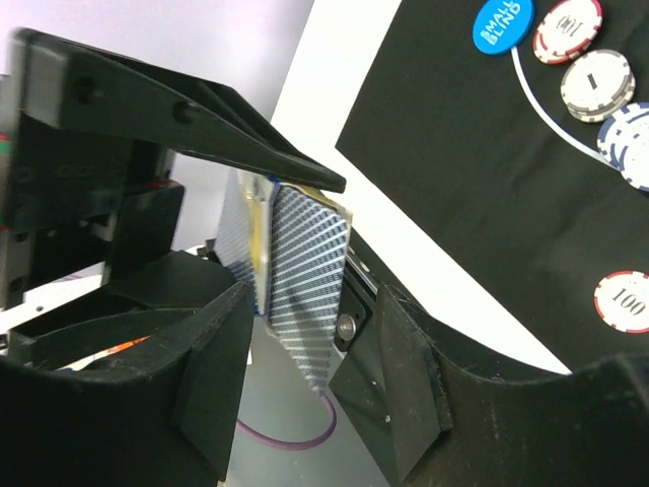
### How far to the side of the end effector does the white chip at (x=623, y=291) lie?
19.8 cm right

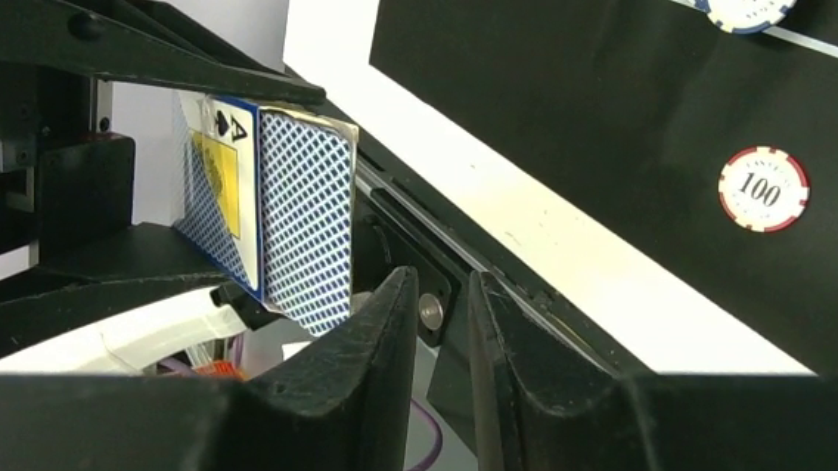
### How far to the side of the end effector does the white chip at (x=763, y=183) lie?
14.6 cm right

